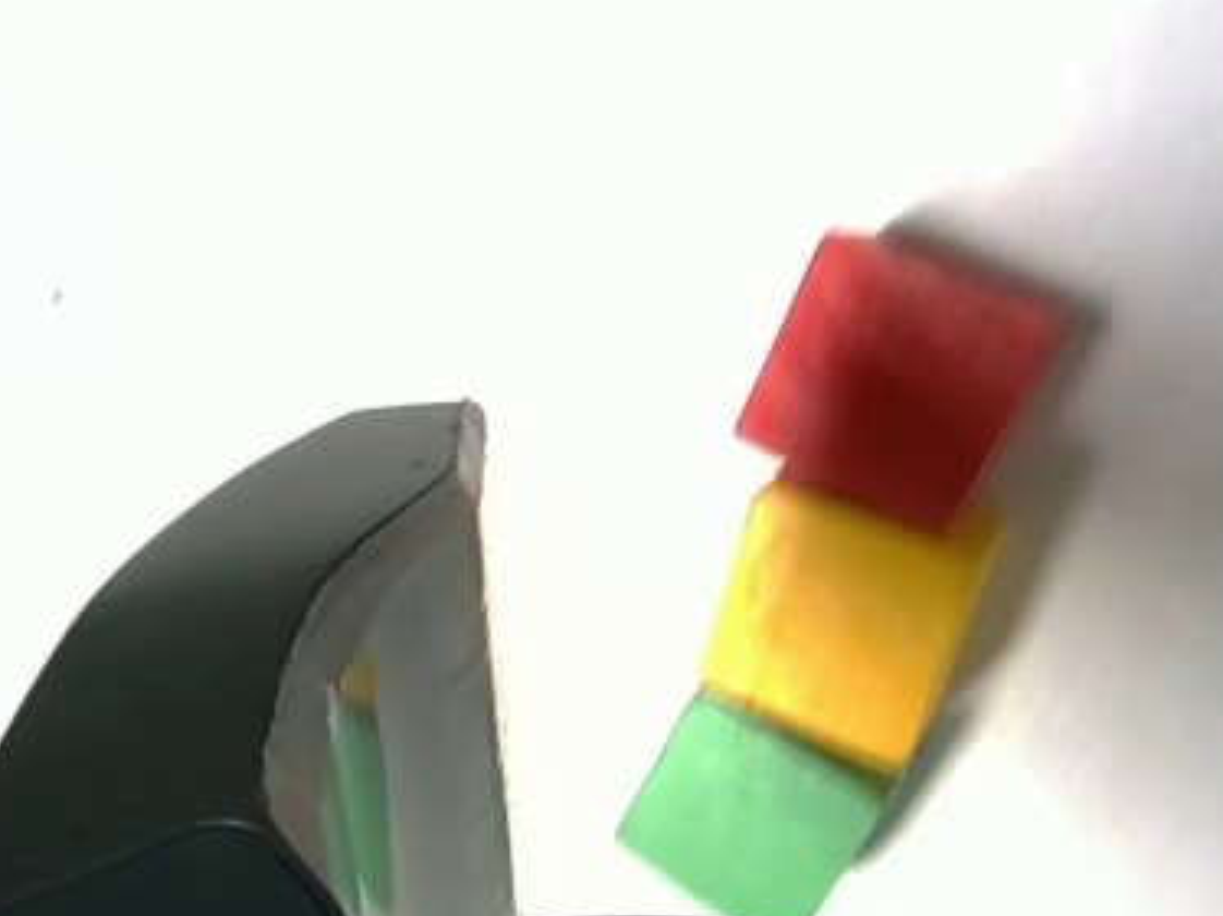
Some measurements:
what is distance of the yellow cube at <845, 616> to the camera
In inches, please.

8.7

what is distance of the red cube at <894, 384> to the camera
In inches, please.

8.2

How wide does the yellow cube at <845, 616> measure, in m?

0.040

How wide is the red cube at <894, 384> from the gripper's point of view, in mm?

40

